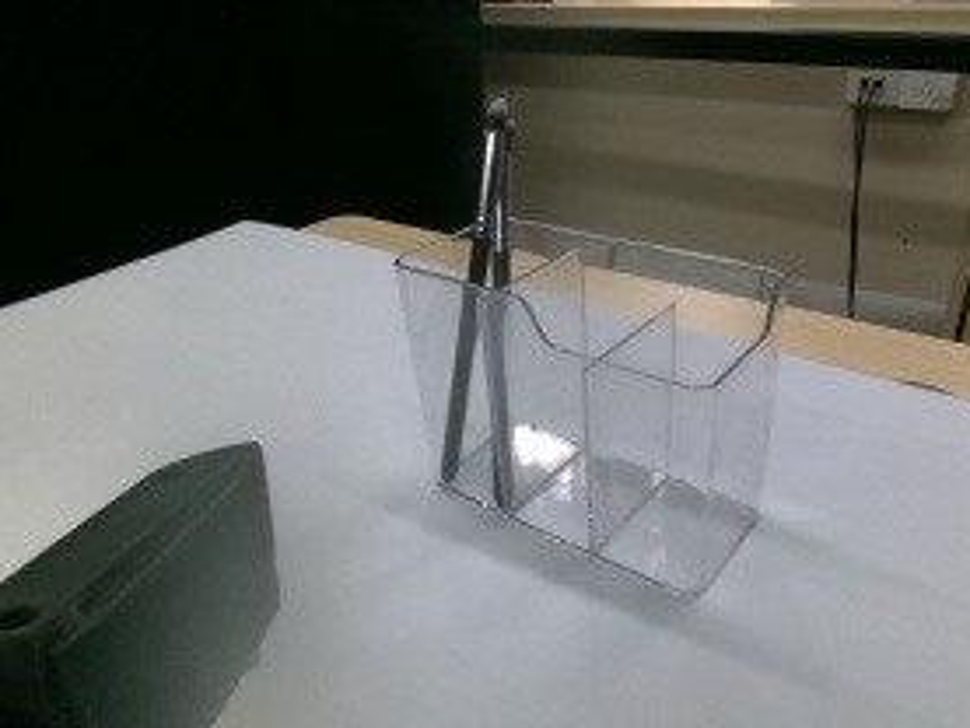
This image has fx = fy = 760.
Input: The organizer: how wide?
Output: Roughly 134 mm
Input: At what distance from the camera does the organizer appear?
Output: Roughly 237 mm
